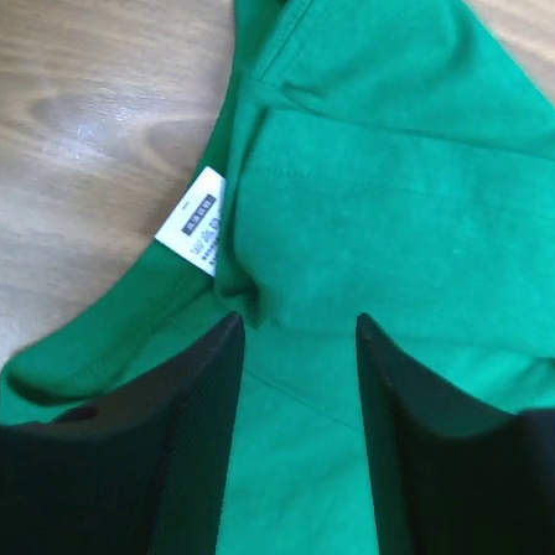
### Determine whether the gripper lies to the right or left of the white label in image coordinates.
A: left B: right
B: right

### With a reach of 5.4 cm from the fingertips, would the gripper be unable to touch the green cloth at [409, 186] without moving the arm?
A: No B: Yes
B: Yes

